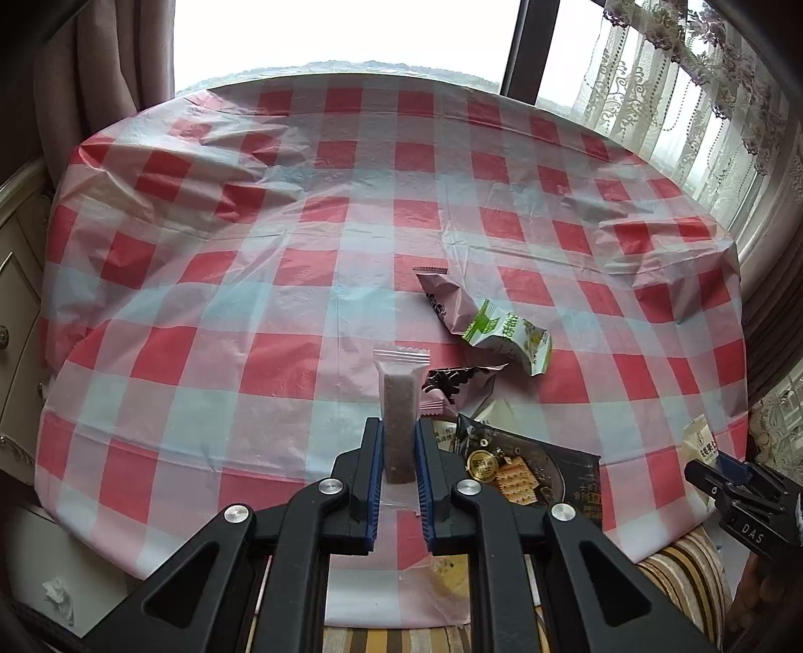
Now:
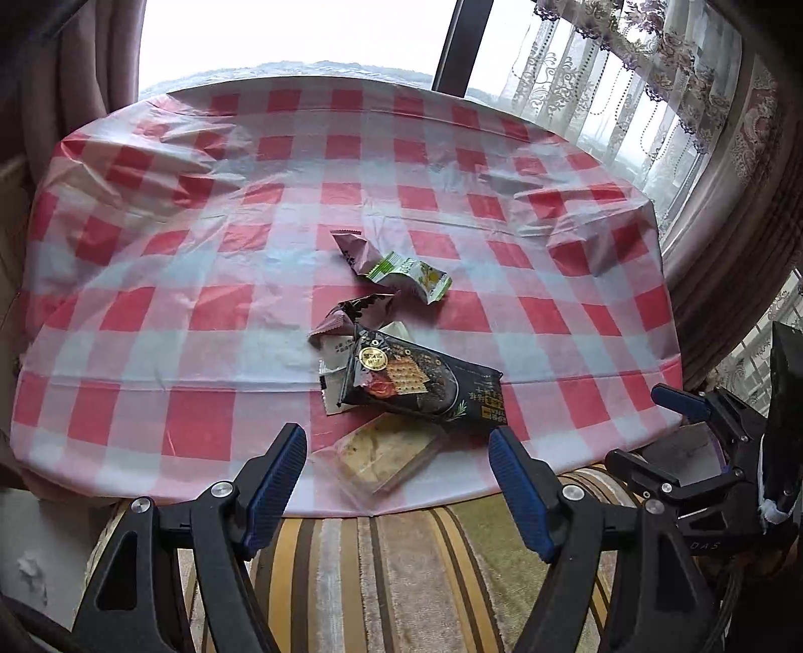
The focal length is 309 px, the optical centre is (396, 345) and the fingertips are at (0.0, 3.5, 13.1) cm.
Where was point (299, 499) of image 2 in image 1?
[386, 612]
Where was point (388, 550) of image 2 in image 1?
out of view
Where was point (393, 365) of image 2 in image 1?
[504, 472]
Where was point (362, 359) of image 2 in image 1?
[470, 468]
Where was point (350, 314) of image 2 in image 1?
[445, 389]
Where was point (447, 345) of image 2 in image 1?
[548, 424]
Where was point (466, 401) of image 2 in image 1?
[572, 504]
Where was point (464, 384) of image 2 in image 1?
[570, 482]
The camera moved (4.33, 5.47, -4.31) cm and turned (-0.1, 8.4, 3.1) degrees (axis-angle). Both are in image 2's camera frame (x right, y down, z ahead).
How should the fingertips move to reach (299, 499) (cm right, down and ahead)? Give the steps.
Match in image 1: (386, 612)
Lens distortion: too large to triangulate
Depth: about 16.8 cm
Right of the camera: about -6.0 cm
Down from the camera: about 9.6 cm
From the fingertips = (right, down, depth) - fingertips = (-6.0, 9.6, 16.8) - (0.0, 3.5, 13.1) = (-6.0, 6.1, 3.7) cm
Is that point where the fingertips would close? no
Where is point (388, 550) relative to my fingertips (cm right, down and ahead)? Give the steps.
Match in image 1: out of view, so can't triangulate
Depth: about 13.7 cm
Right of the camera: about -0.4 cm
Down from the camera: about 10.9 cm
From the fingertips = (right, down, depth) - fingertips = (-0.4, 10.9, 13.7) - (0.0, 3.5, 13.1) = (-0.4, 7.4, 0.6) cm
Is that point where the fingertips would close? no
